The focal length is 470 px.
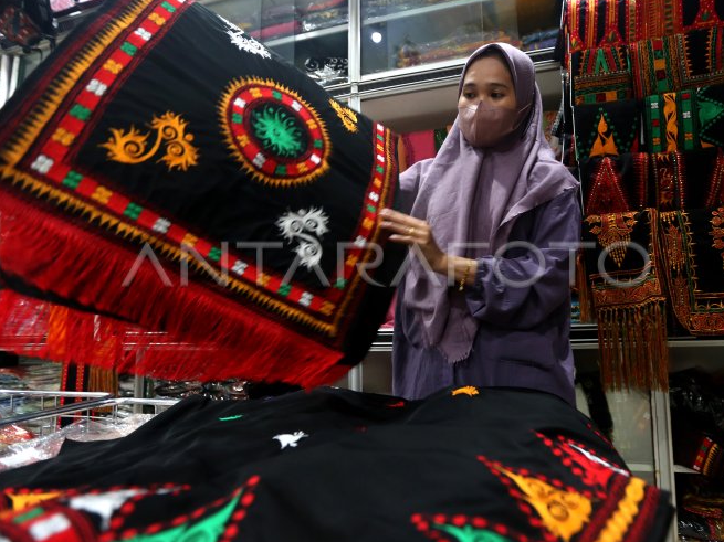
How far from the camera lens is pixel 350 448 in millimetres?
456

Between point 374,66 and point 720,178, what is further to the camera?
point 374,66

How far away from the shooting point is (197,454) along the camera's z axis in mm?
529

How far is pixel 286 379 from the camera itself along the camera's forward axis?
0.69 metres

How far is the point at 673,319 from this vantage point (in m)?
1.40

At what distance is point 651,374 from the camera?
1.37 meters

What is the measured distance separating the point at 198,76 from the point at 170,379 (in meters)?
0.43

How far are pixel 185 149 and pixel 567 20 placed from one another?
1476mm

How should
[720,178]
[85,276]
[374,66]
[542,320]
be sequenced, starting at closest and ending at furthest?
[85,276]
[542,320]
[720,178]
[374,66]

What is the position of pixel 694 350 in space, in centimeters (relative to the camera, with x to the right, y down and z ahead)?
(128, 31, 173)

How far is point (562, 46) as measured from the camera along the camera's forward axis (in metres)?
1.66

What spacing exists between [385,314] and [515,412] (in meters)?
0.26

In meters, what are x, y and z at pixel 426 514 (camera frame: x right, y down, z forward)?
(0.05, 0.18, 0.35)

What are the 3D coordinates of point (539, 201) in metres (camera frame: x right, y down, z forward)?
(0.38, -0.15, 0.97)

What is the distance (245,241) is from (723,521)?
6.00 feet

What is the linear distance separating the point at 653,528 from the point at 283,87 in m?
0.71

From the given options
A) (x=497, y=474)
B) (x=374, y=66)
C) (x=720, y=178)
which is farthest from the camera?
(x=374, y=66)

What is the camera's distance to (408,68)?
1936 millimetres

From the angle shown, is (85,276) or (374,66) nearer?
(85,276)

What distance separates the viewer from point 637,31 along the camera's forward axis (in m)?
1.46

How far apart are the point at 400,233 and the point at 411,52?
1.61 m

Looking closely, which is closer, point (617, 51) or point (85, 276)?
point (85, 276)

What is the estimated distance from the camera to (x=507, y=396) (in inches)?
25.7
